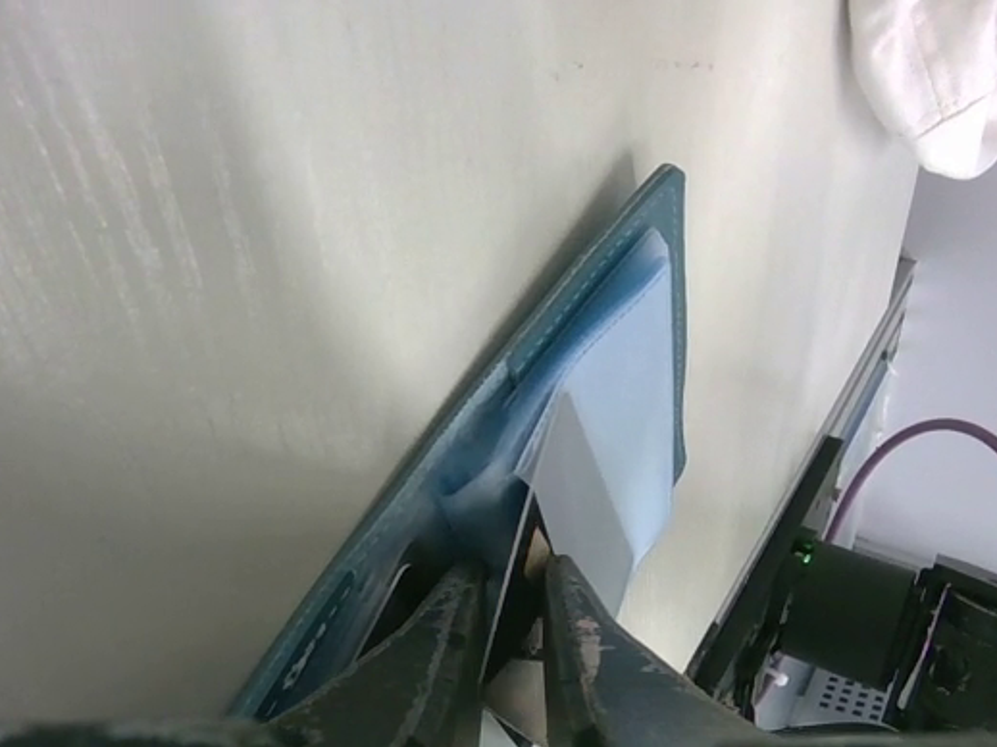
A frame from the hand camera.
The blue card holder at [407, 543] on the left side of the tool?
Yes
